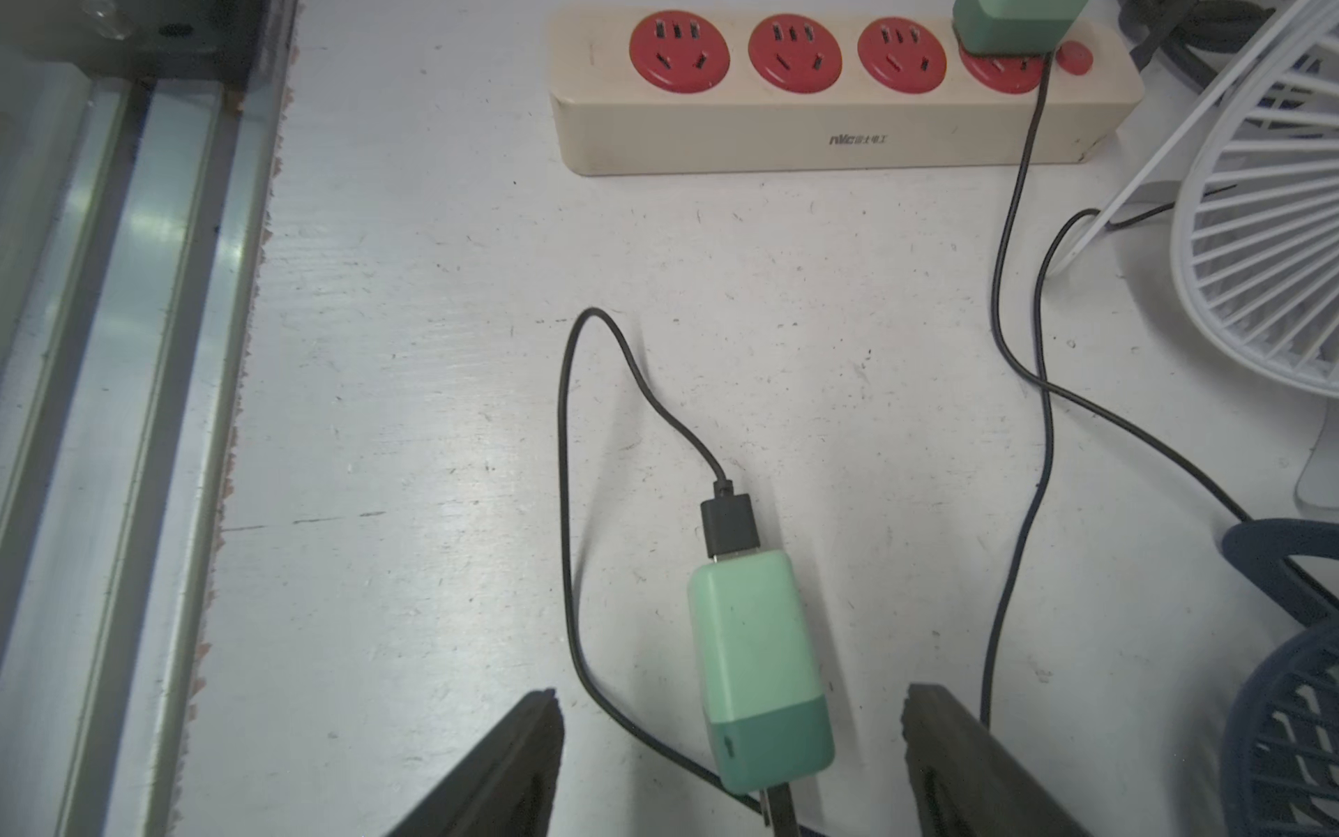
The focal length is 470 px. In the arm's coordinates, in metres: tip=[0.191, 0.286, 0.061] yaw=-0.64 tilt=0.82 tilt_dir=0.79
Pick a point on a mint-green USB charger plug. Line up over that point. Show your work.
Mint-green USB charger plug: pixel (754, 653)
Spot straight below the gripper: (712, 695)
Offset right in the picture ≈ 0.010 m
Offset up in the picture ≈ 0.009 m
Picture right, in the arm's axes = (cos(yaw), sin(yaw)) = (cos(-0.64), sin(-0.64)) = (0.802, -0.597)
Picture up, in the arm's axes = (-sin(yaw), cos(yaw)) = (0.597, 0.802)
Move = offset right × picture right + offset up × picture up = 0.010 × (0.802, -0.597) + 0.009 × (0.597, 0.802) = (0.013, 0.001) m
Target = tip + move = (0.191, 0.286) + (0.013, 0.001) = (0.204, 0.287) m
Distance to move = √(0.013² + 0.001²) = 0.013 m
Lined up to begin with (within 0.02 m)? 0.013 < 0.02, so yes
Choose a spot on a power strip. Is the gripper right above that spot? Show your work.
Power strip: pixel (797, 138)
Spot straight below the gripper: (712, 695)
Offset right in the picture ≈ 0.036 m
Offset up in the picture ≈ 0.183 m
Picture right, in the arm's axes = (cos(yaw), sin(yaw)) = (cos(-0.64), sin(-0.64)) = (0.802, -0.597)
Picture up, in the arm's axes = (-sin(yaw), cos(yaw)) = (0.597, 0.802)
Move = offset right × picture right + offset up × picture up = 0.036 × (0.802, -0.597) + 0.183 × (0.597, 0.802) = (0.138, 0.125) m
Target = tip + move = (0.191, 0.286) + (0.138, 0.125) = (0.329, 0.411) m
Distance to move = √(0.138² + 0.125²) = 0.186 m
Lined up (within 0.02 m)? 0.186 ≥ 0.02, so no
